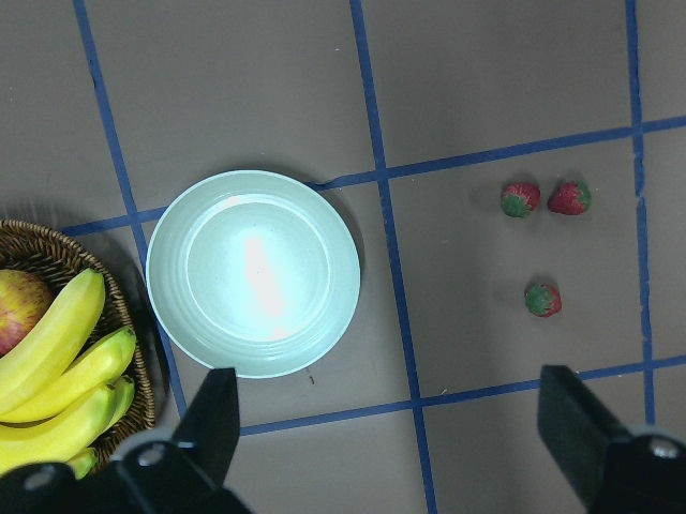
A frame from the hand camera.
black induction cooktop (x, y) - not in view
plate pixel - <254, 273>
